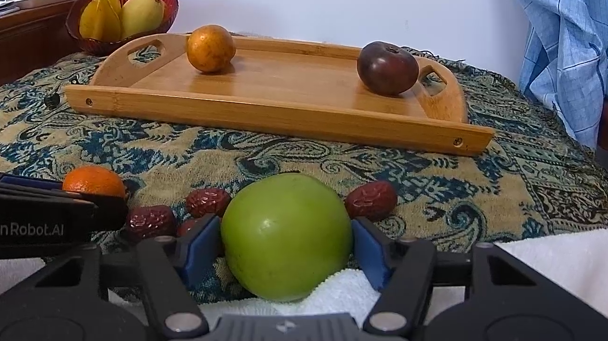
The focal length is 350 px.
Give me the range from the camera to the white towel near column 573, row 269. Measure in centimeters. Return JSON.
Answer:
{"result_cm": 12.3}
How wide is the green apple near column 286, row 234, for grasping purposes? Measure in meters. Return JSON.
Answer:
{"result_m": 0.048}
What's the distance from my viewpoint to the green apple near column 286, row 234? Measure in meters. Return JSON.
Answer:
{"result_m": 0.113}
